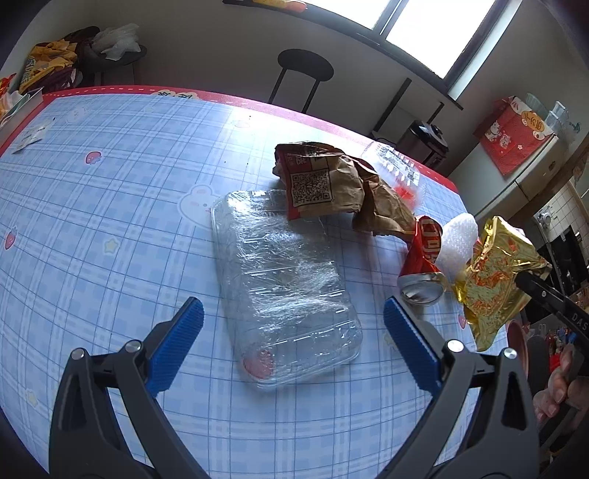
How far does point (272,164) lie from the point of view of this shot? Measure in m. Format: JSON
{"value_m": 0.283}
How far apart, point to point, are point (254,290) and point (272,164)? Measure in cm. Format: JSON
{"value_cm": 17.9}
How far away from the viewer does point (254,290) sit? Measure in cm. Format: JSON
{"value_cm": 16.4}
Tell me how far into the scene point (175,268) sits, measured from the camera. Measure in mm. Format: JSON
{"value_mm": 173}
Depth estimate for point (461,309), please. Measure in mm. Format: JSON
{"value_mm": 267}
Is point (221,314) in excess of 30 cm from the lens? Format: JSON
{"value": false}
